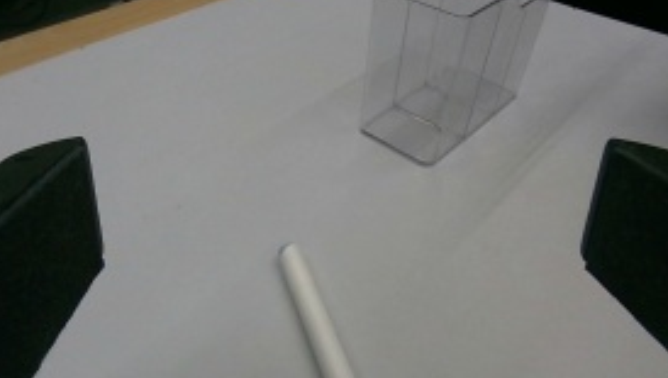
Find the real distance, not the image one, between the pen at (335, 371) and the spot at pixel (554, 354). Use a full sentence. Measured in 3D, the distance from the pen at (335, 371) to the spot at pixel (554, 354) is 10.1 cm.
